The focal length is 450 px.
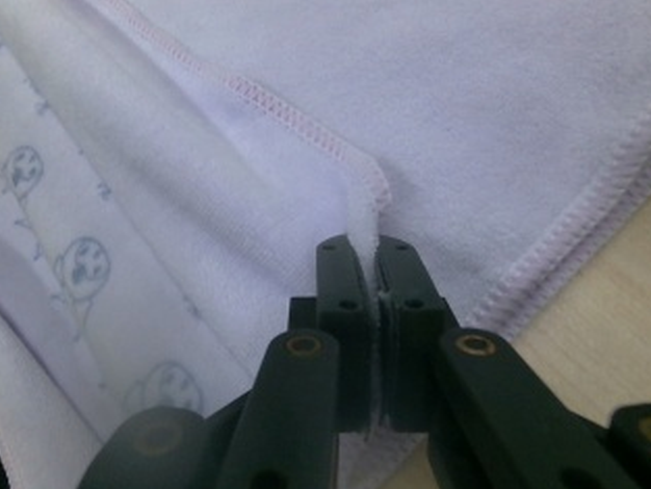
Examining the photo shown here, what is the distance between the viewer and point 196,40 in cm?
18.6

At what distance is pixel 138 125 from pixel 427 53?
0.341ft

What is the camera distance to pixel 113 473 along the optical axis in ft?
0.163

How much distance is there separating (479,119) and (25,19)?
200 millimetres

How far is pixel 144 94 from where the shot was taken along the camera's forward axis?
0.168 metres

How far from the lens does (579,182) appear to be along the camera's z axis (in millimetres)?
112

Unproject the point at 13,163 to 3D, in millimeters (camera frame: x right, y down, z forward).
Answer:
(-130, -34, 186)

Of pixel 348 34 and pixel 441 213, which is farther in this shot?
pixel 348 34

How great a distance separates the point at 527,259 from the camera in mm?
105

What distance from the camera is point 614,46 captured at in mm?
121

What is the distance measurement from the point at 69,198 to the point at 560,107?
16.9 centimetres

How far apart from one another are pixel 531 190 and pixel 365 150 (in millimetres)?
51

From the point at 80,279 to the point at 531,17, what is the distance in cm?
17.2

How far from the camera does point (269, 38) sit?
0.572 ft

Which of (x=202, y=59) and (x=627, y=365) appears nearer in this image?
(x=627, y=365)

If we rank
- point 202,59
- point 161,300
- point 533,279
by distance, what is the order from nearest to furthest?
point 533,279
point 161,300
point 202,59

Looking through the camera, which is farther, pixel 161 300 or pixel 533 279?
pixel 161 300

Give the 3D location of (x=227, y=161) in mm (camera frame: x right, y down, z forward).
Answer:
(-32, -27, 147)

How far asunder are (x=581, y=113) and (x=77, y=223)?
0.168 metres

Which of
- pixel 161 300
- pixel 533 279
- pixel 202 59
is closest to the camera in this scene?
pixel 533 279

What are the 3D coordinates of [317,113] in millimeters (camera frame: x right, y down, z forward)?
(-3, -46, 158)

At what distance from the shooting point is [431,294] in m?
0.081

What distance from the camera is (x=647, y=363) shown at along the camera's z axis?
11.6 cm
